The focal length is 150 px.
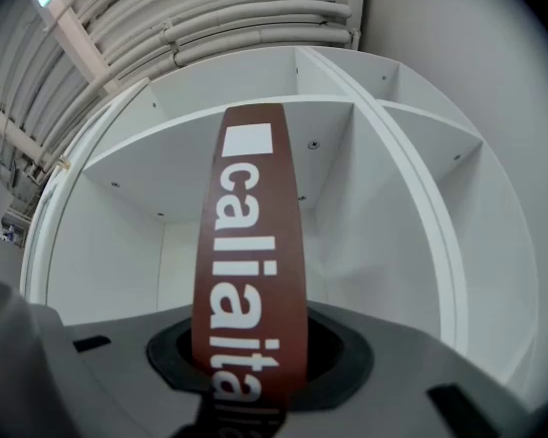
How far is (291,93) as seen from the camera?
1.127ft

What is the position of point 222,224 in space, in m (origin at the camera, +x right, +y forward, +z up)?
(-0.024, 0.069, -0.002)

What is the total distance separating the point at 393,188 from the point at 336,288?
0.610ft

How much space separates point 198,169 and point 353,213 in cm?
20.7

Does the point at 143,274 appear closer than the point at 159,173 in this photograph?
No

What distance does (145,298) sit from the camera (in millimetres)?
235

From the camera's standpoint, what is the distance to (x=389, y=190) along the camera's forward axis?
10.3cm

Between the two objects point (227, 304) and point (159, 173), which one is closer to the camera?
point (227, 304)

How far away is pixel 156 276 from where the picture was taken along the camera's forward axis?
0.927 feet

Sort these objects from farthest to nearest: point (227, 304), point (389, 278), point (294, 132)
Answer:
point (294, 132) > point (389, 278) > point (227, 304)

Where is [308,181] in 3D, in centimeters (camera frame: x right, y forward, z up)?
(5.7, 24.4, 6.1)

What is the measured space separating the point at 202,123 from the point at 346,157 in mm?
161

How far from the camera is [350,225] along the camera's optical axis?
174 millimetres

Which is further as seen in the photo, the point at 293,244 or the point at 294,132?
the point at 294,132

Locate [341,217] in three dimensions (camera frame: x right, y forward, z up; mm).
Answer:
(92, 199, 2)

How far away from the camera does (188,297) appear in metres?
0.282

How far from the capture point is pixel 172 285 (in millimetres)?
291

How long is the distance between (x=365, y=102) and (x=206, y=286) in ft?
0.637

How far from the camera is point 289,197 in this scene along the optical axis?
0.077m

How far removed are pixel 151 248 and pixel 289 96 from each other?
38.6cm

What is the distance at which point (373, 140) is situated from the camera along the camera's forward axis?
0.111 metres

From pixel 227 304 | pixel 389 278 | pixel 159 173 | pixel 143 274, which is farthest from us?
pixel 143 274

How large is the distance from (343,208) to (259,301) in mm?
169
